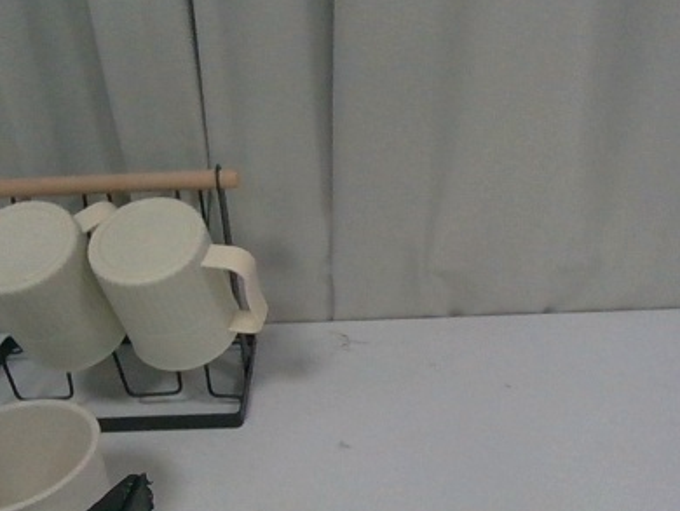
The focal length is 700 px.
<question>Tell me the distance from the camera to the surface at (564, 313). [m] Use a full sentence.</question>
<answer>The range from the camera to the surface at (564, 313) is 0.647 m.</answer>
<question>Is the separation between the surface at (227, 466) and the camera under 0.7 m? Reply YES or NO.</question>
<answer>YES</answer>
<question>Can you tell if the surface at (157, 379) is more than 0.3 m away from the camera? Reply YES or NO.</question>
<answer>YES</answer>
